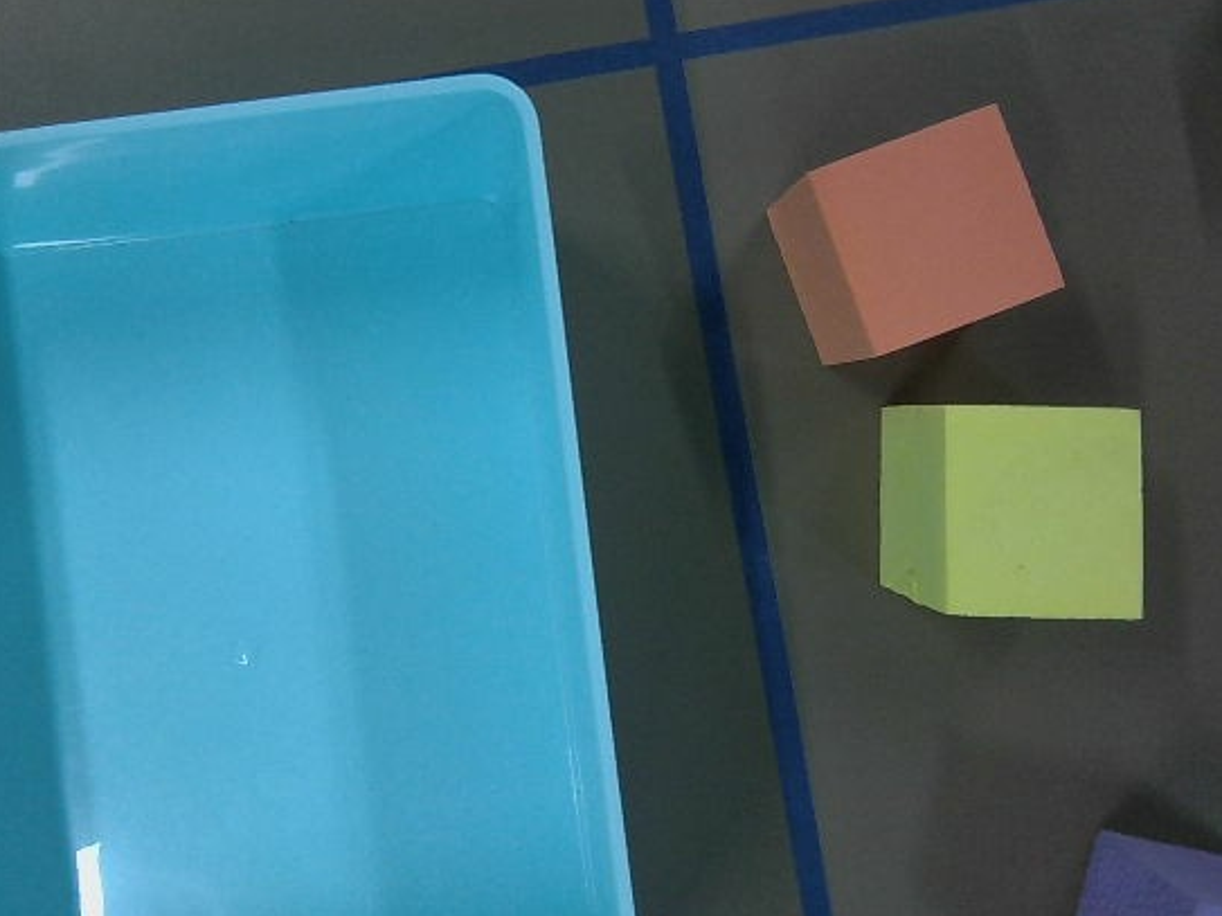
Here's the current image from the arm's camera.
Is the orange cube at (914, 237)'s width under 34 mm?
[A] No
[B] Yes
[A] No

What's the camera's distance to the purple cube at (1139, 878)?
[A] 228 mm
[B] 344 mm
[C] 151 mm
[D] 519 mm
[B] 344 mm

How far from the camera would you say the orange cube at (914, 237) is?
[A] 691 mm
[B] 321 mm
[B] 321 mm

